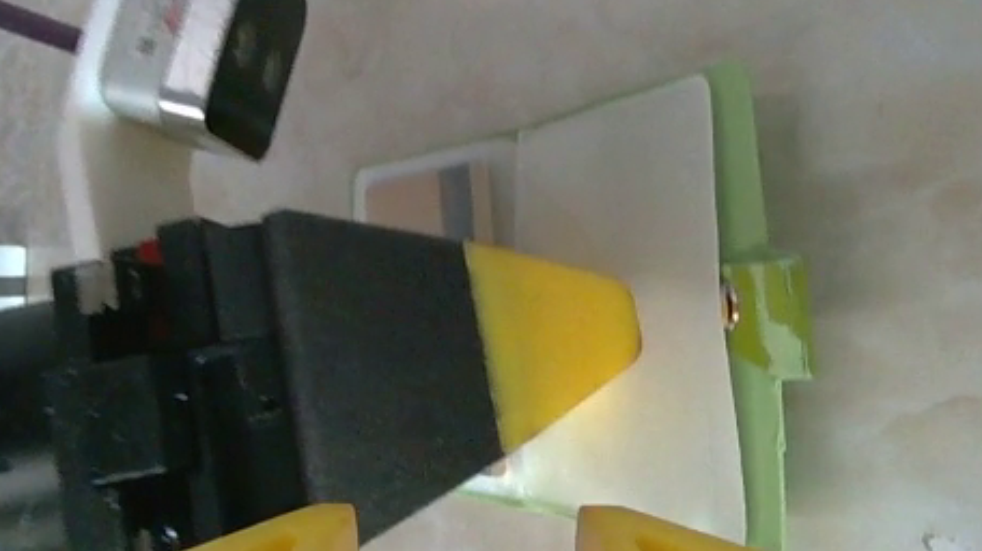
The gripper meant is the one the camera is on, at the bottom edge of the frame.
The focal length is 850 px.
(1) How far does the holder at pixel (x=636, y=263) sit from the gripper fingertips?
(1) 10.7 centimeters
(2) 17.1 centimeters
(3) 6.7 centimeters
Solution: (1)
